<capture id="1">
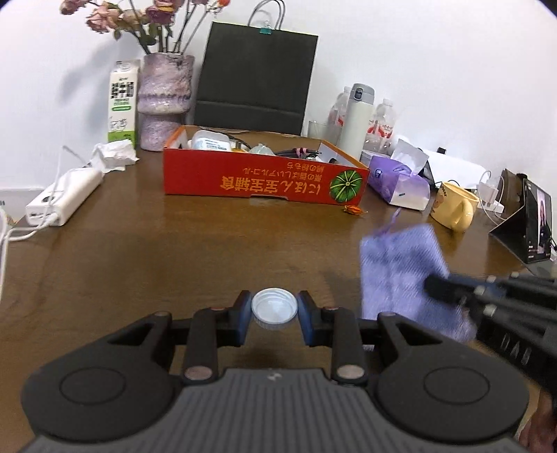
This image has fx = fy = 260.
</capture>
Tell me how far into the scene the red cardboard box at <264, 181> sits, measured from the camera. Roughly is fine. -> 372 mm
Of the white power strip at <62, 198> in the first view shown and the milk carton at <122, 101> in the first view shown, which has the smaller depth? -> the white power strip
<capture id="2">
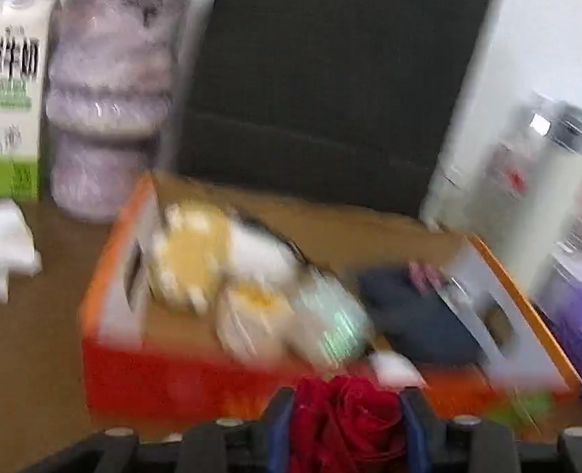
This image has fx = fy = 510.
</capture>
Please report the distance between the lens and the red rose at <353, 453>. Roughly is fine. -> 122 mm
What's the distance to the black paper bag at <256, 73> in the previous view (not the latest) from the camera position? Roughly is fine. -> 497 mm
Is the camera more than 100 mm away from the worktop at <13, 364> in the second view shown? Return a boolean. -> true
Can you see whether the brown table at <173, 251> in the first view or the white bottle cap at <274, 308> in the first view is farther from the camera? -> the brown table
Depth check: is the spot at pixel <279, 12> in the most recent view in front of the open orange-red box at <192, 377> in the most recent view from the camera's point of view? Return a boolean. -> false
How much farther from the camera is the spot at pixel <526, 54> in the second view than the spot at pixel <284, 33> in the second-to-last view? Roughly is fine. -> 79 mm
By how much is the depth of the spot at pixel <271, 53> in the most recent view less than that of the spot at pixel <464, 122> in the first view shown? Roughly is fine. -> 276 mm
